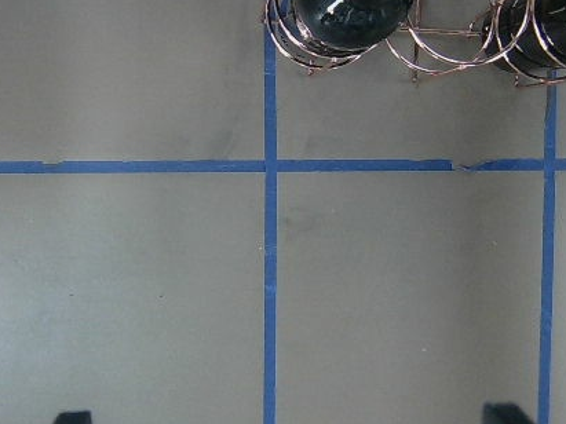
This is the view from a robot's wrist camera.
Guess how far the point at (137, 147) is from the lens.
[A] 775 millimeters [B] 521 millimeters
B
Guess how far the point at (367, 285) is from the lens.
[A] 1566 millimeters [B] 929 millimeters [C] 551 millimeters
C
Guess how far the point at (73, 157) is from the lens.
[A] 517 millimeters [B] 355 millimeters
A
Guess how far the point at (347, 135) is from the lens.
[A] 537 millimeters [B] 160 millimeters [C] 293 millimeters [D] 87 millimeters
A
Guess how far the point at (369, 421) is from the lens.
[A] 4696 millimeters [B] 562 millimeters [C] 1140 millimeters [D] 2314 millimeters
B
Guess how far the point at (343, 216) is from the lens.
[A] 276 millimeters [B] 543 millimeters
B
